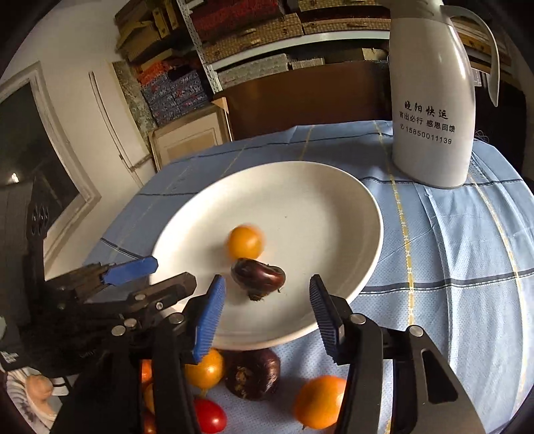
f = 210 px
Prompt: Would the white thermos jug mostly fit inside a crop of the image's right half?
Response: yes

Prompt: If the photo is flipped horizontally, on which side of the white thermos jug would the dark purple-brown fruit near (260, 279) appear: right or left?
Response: right

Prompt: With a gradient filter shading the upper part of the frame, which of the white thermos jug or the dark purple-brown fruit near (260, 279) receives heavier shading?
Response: the white thermos jug

